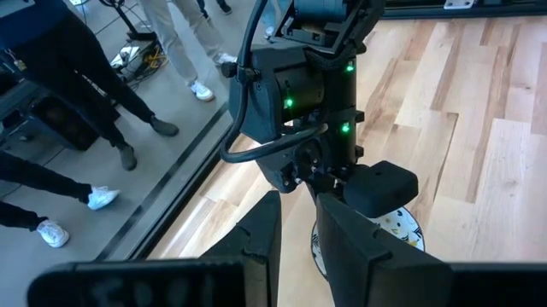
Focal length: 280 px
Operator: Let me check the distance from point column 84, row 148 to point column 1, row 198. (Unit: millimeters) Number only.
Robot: 760
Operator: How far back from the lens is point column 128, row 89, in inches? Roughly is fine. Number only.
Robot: 73
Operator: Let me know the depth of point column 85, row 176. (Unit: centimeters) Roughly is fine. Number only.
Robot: 211
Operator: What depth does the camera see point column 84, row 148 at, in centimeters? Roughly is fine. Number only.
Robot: 233
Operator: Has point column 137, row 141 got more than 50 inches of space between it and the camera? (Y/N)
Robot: Y.
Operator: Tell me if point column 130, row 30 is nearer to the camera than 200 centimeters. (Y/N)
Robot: N.
